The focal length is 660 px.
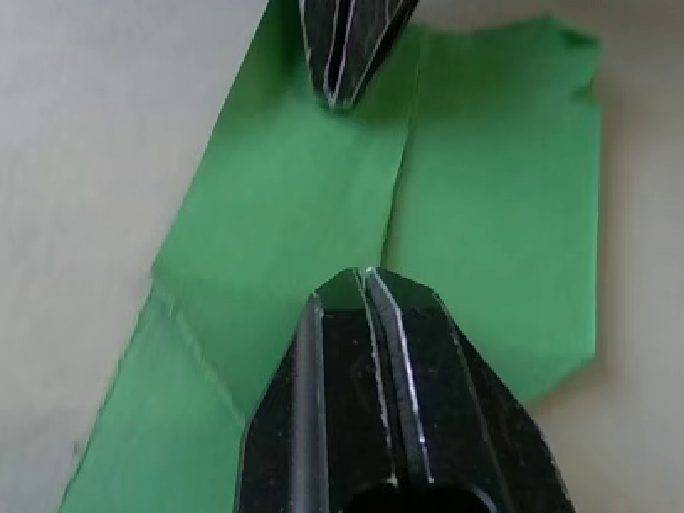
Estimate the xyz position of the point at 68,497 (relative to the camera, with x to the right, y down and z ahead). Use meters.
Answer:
(-0.039, 0.034, 0.093)

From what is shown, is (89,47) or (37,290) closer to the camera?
(37,290)

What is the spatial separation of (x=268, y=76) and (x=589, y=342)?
80 mm

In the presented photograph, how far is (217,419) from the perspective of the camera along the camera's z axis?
0.096 m

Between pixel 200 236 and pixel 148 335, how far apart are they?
0.020 m

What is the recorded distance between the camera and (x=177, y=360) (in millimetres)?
102

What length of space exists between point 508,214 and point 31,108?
0.099 m

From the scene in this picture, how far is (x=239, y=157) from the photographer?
12.5 cm

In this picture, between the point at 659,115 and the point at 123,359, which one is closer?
the point at 123,359

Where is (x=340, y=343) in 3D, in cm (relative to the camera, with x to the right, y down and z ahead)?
(0.0, 0.9, 7.0)

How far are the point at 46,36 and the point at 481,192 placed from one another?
0.104 metres

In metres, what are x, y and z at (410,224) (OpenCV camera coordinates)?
(0.012, -0.006, 0.118)

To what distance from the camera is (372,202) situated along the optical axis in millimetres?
117

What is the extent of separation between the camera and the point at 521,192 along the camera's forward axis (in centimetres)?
12.3

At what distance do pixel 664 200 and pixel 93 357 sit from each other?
0.346 ft

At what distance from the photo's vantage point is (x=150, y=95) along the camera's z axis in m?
0.136

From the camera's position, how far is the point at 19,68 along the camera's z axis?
14.2 centimetres

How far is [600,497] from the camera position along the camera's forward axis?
9.8cm

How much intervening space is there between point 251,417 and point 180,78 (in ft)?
0.306

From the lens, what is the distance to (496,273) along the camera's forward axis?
0.115 m
